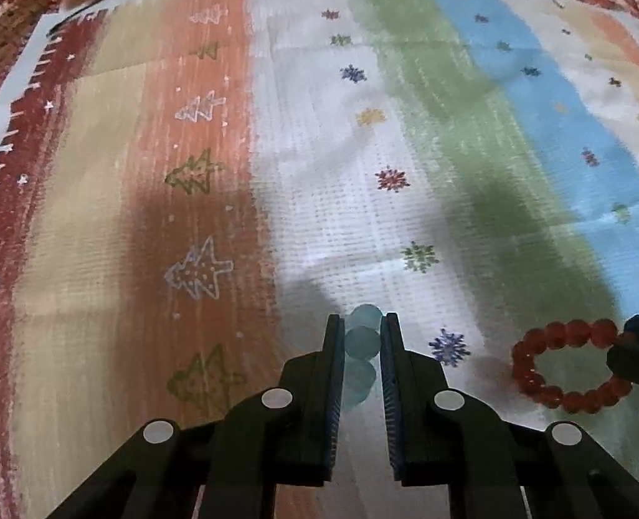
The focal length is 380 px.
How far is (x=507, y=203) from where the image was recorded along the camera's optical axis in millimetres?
246

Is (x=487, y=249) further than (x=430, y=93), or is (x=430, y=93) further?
(x=430, y=93)

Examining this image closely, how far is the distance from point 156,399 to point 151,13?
0.41 metres

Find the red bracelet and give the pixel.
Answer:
[567, 365]

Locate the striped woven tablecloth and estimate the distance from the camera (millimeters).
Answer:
[479, 122], 280 millimeters

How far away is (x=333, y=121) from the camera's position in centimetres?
27.2

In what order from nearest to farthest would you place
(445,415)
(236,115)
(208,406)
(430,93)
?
(445,415) < (208,406) < (236,115) < (430,93)

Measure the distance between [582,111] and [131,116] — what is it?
16.61 inches

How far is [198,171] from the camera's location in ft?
0.81

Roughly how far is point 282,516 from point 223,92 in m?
0.29

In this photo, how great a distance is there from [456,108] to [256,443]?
0.30 meters

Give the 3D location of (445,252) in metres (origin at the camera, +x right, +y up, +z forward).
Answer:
(0.077, 0.004, 0.227)

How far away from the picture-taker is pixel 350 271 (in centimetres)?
21.9

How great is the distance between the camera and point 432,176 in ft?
0.83

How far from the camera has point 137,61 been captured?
306 mm

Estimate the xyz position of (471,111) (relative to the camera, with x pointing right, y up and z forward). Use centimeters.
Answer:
(12.6, 12.4, 28.6)

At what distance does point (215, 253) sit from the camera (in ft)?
0.73

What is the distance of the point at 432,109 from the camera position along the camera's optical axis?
284 mm

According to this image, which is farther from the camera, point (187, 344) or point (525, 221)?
point (525, 221)
